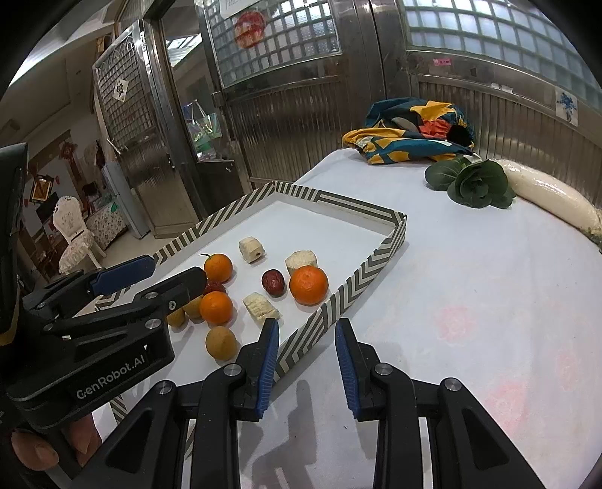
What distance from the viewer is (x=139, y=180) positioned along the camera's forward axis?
5.677ft

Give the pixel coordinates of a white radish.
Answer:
(553, 196)

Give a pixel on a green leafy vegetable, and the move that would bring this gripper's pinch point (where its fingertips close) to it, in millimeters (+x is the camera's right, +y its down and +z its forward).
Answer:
[476, 184], offset (288, -174, 159)

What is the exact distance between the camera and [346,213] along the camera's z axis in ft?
0.936

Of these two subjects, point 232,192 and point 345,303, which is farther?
point 232,192

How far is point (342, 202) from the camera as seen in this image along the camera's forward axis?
282 mm

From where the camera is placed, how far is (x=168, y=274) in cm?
27.8

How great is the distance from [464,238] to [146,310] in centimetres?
31.5

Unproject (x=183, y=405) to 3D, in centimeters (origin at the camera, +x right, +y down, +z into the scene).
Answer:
(-4.1, 4.8, 6.2)

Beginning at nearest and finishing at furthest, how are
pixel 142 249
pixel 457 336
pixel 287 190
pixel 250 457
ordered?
pixel 250 457 < pixel 457 336 < pixel 287 190 < pixel 142 249

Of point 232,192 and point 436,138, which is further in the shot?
point 232,192

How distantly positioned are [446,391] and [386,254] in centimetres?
16.6

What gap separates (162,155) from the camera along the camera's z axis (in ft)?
4.836

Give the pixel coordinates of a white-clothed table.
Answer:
(470, 286)

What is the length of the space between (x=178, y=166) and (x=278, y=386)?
1914 mm

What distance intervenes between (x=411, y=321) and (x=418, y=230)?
13.5cm

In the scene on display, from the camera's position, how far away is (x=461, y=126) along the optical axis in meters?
0.369

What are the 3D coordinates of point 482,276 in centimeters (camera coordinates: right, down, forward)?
(18.8, 0.9, 18.9)

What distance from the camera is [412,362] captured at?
0.491 feet

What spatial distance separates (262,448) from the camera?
0.121m

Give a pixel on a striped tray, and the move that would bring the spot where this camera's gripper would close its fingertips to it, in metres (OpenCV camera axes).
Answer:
(361, 280), offset (0.049, -0.025, 0.062)
